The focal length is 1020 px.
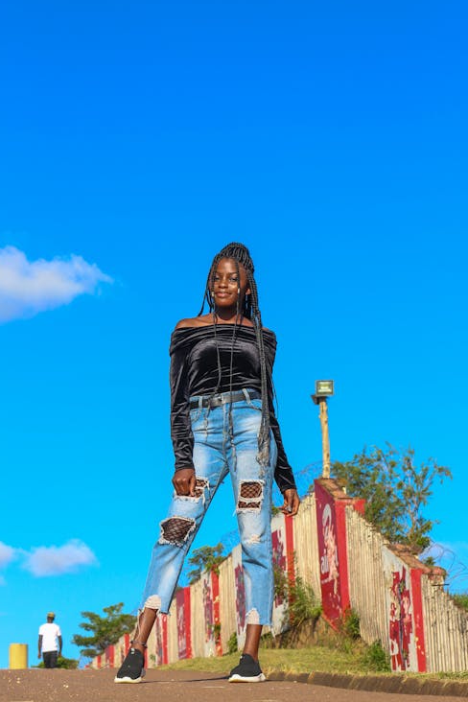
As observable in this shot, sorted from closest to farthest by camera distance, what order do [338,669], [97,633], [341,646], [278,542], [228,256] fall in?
[228,256]
[338,669]
[341,646]
[278,542]
[97,633]

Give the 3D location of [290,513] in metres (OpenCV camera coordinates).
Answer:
(0.36, 1.03, 6.45)

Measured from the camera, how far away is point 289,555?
15.2 metres

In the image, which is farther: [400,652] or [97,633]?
[97,633]

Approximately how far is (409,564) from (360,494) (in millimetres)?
9952

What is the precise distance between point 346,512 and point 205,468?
302 inches

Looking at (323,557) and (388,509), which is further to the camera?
(388,509)

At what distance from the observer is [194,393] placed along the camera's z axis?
611 centimetres

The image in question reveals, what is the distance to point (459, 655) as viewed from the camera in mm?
10388

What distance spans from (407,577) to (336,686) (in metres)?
5.75

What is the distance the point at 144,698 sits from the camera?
495 centimetres

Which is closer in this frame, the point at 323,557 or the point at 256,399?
the point at 256,399

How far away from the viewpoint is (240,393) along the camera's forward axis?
606cm

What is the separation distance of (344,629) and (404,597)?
6.12 feet

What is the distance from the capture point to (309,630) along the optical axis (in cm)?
1429

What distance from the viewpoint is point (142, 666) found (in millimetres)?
5965

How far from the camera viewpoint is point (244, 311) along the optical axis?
6421mm

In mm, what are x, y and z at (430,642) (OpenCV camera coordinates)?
(2115, 3139, 10997)

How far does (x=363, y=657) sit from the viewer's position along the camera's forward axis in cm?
1239

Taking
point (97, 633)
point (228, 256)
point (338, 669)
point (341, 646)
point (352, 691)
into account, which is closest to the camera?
point (352, 691)

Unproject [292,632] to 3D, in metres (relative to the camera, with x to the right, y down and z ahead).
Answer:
(0.83, 4.04, 14.62)

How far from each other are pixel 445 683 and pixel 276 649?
8.46 meters

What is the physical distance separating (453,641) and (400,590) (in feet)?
3.90
